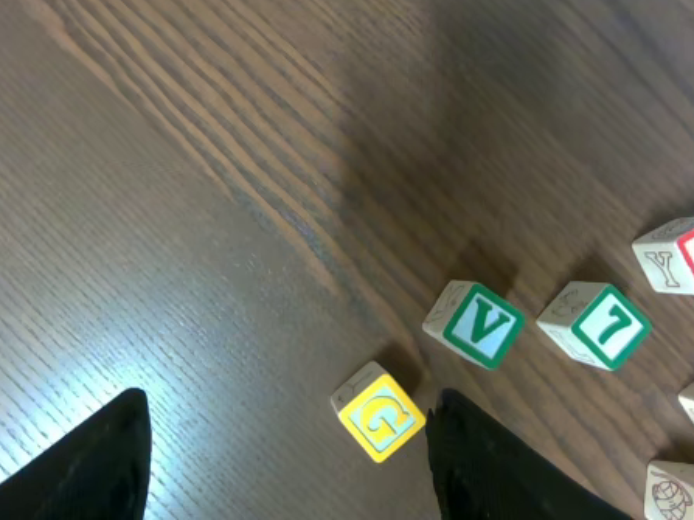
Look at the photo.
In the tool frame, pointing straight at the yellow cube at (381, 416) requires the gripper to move down.
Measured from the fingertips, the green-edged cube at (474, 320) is 16 cm away.
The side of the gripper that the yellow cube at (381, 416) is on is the right.
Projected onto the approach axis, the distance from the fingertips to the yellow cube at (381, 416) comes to 10 cm.
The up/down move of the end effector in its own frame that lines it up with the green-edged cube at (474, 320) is 6 cm down.
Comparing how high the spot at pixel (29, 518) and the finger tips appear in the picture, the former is lower.
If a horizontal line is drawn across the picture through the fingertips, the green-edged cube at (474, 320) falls above it.
